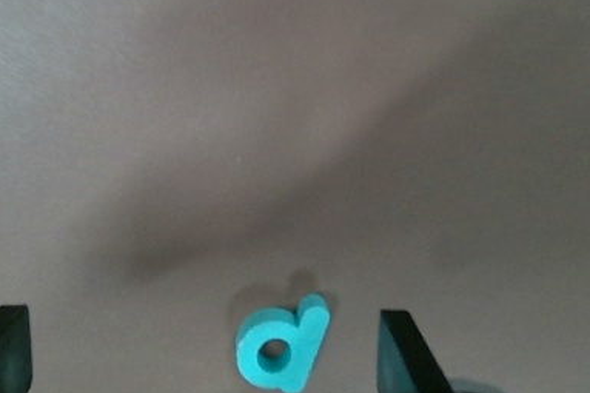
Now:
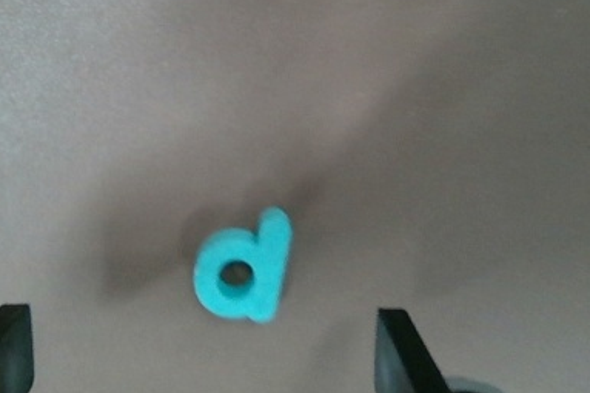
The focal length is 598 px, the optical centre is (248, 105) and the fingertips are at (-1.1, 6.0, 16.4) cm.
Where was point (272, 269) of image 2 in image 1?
[308, 348]
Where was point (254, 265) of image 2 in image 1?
[292, 344]
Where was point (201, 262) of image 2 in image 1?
[244, 338]
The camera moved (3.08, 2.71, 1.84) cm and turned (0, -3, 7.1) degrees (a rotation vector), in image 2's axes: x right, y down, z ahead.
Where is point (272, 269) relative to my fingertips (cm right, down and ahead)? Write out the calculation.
Same point in image 1: (308, 348)
Lens distortion: small
Corrected for the turn = (308, 348) rotated by (0, 3, -7.1) degrees = (370, 339)
Shift in x = 370 − 272 = 98 px
Pixels from centre = 370 − 248 = 122 px
Depth = (focal length × move right − pixels from centre × move ahead) ÷ shift = (598 × 3.08 − 122 × 1.84) ÷ 98 = (1841.84 − 224.48) ÷ 98 = 1617.36 ÷ 98 = 16.5 cm
Right of the camera = (x − centre x) × depth ÷ focal length = (272 − 248) × 16.5 ÷ 598 = 0.7 cm
Down from the camera = (y − centre y) × depth ÷ focal length = (269 − 105) × 16.5 ÷ 598 = 4.5 cm
From the fingertips = (right, down, depth) − fingertips = (0.7, 4.5, 16.5) − (-1.1, 6.0, 16.4) = (1.8, -1.5, 0.1) cm
Is that point where the fingertips would close? maybe
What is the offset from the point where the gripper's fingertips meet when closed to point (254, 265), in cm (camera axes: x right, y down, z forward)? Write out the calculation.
Same point in image 1: (292, 344)
Lens distortion: small
Corrected for the turn = (292, 344) rotated by (0, 3, -7.1) degrees = (353, 336)
Shift in x = 353 − 254 = 99 px
Pixels from centre = 353 − 248 = 105 px
Depth = (focal length × move right − pixels from centre × move ahead) ÷ shift = (598 × 3.08 − 105 × 1.84) ÷ 99 = (1841.84 − 193.2) ÷ 99 = 1648.64 ÷ 99 = 16.7 cm
Right of the camera = (x − centre x) × depth ÷ focal length = (254 − 248) × 16.7 ÷ 598 = 0.2 cm
Down from the camera = (y − centre y) × depth ÷ focal length = (265 − 105) × 16.7 ÷ 598 = 4.5 cm
From the fingertips = (right, down, depth) − fingertips = (0.2, 4.5, 16.7) − (-1.1, 6.0, 16.4) = (1.3, -1.5, 0.3) cm
Is that point where the fingertips would close? maybe
